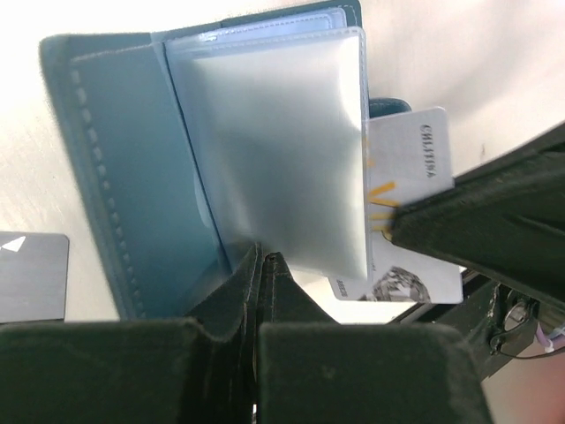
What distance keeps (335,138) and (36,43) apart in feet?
0.308

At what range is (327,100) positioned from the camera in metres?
0.105

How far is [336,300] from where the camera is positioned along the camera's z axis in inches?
7.95

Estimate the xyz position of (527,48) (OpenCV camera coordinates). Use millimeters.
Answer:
(139, -96, 196)

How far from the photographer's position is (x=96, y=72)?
0.298 feet

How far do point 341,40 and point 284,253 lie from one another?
3.20 inches

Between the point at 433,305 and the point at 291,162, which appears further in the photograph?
the point at 433,305

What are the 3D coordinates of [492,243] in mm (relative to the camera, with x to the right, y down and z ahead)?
(66, 9, 109)

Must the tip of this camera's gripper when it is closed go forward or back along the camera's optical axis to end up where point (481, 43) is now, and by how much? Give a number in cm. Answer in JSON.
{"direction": "forward", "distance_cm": 3.0}

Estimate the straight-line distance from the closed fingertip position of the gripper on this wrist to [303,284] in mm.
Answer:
44

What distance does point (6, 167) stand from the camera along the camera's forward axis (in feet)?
0.357

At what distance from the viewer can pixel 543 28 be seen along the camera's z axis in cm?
19.5

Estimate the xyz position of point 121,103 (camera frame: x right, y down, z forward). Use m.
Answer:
(-0.046, -0.032, 0.096)

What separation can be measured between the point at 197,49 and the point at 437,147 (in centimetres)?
8.2

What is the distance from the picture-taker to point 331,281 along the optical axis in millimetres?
155

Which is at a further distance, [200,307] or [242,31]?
[242,31]

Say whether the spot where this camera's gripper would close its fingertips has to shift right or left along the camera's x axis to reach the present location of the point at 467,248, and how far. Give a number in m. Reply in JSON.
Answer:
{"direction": "right", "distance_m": 0.067}

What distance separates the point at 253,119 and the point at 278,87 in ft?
0.047

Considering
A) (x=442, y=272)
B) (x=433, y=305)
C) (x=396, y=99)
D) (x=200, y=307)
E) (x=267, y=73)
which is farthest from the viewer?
(x=433, y=305)

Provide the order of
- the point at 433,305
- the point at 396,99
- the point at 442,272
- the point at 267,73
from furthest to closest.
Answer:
the point at 433,305 > the point at 396,99 > the point at 442,272 > the point at 267,73

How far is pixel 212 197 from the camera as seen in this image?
0.445 ft

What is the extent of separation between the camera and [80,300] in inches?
5.30

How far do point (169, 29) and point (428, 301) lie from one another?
0.141 m

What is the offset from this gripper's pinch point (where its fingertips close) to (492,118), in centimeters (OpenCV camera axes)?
(13.0, -7.7, 5.5)

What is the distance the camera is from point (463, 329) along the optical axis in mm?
283
